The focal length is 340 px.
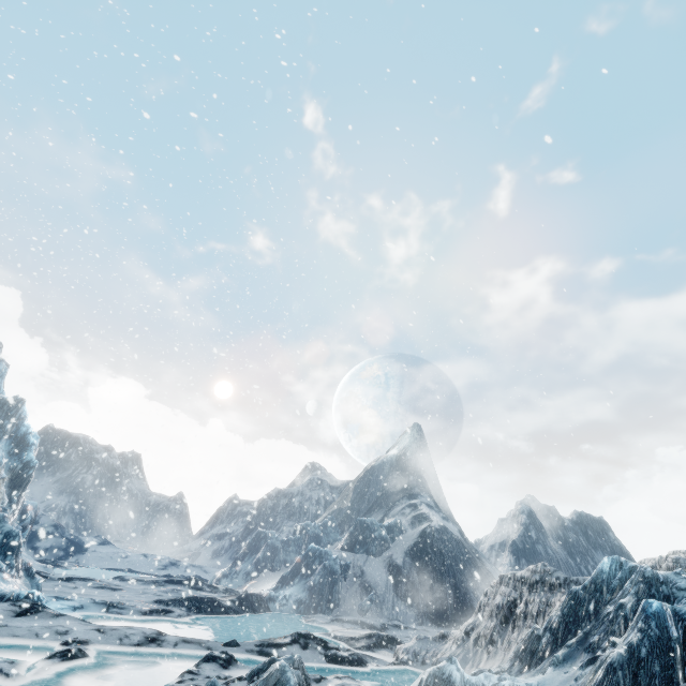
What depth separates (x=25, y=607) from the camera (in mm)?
14695

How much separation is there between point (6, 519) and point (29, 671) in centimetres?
1638

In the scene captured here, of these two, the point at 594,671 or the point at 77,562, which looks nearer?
the point at 594,671

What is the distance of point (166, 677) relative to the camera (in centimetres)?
1186

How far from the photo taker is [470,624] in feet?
61.5

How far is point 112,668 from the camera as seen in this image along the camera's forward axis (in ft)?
38.3

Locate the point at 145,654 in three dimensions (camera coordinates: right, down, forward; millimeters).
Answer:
(-7712, 12142, 13375)

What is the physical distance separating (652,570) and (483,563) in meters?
40.9

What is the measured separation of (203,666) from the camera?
12.1 metres

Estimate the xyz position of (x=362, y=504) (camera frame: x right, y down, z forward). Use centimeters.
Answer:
(350, 2851, 6062)

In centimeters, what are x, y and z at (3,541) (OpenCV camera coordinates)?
(-2000, 1172, 2022)

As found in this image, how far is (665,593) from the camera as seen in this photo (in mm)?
11766

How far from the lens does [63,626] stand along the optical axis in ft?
45.6

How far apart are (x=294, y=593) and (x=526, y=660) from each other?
28.2 m

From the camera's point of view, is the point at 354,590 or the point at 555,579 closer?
the point at 555,579

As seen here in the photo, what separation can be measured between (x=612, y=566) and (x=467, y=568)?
31500 mm

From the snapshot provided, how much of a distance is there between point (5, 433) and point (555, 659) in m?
46.3

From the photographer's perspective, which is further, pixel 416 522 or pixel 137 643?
pixel 416 522

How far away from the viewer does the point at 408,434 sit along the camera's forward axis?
7638 centimetres

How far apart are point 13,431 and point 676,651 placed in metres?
50.1

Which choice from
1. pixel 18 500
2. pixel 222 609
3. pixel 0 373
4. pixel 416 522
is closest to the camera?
pixel 222 609

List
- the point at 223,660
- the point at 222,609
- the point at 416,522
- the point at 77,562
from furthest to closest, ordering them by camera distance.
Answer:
1. the point at 77,562
2. the point at 416,522
3. the point at 222,609
4. the point at 223,660

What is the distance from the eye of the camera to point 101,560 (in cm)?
5666
